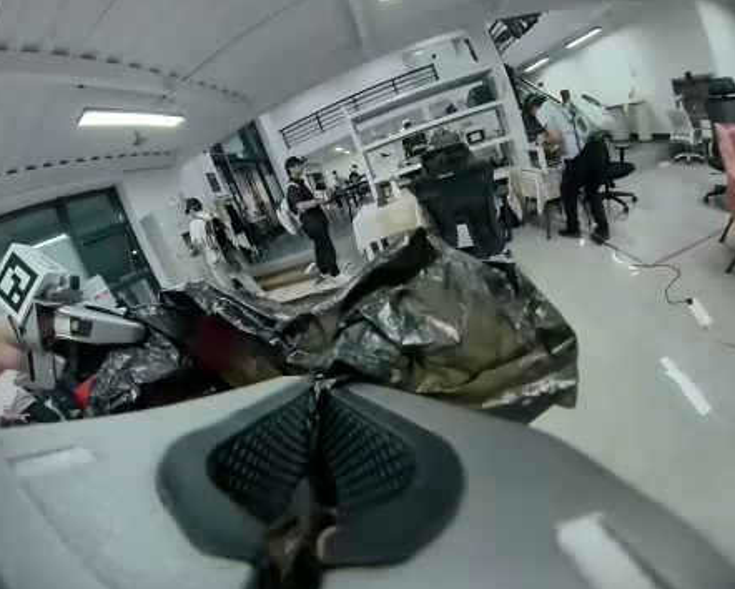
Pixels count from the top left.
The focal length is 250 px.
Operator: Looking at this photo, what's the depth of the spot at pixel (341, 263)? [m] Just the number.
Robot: 3.54
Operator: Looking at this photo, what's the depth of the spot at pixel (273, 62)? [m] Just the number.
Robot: 2.13
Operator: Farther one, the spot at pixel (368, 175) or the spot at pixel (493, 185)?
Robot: spot at pixel (368, 175)
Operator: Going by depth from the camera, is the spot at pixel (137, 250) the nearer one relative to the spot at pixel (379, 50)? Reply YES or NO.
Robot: NO
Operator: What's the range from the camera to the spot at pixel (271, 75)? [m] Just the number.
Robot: 2.42
